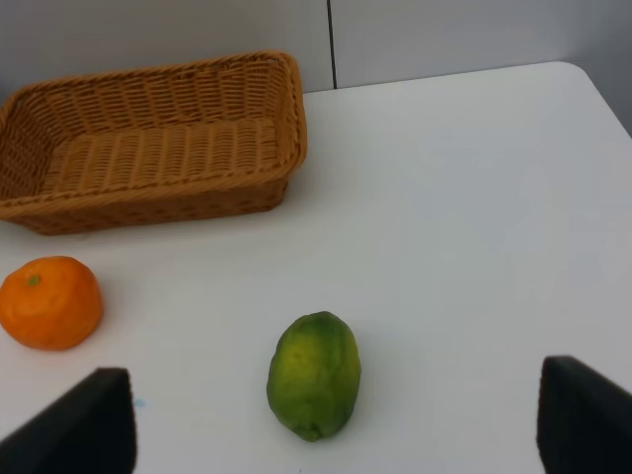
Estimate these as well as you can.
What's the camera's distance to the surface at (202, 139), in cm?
Approx. 62.1 cm
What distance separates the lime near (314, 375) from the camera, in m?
Approx. 0.361 m
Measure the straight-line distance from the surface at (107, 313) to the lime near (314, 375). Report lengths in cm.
Approx. 21.1 cm
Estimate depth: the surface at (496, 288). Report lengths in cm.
Approx. 45.8 cm
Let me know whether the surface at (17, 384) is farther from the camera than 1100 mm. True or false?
False
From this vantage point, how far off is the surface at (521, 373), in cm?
Approx. 40.8 cm
